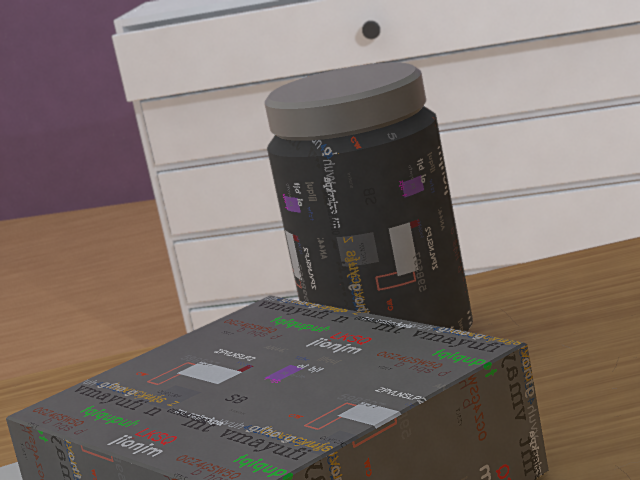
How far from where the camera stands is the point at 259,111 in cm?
238.8

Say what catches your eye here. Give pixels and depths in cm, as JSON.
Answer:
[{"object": "jar", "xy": [367, 195], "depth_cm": 58.0}]

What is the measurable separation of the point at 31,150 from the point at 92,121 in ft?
0.597

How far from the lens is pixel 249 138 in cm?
240.5

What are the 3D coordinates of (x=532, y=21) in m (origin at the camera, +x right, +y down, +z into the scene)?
(0.302, -0.310, 2.204)

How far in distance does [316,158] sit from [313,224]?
27 mm

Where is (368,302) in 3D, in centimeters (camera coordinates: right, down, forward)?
(1.9, 2.4, 59.3)

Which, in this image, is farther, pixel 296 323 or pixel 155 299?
pixel 155 299

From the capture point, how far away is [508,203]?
2.354m

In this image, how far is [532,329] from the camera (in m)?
0.620

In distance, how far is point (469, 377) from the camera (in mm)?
468

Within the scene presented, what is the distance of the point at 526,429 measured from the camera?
19.18 inches

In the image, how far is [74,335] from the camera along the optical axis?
2.900 meters

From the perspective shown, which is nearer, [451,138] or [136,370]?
[136,370]

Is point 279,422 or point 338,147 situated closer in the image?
point 279,422

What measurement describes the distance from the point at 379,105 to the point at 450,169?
178.9 centimetres

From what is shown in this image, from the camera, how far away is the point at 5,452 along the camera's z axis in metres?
0.606

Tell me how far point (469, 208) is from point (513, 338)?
5.783ft
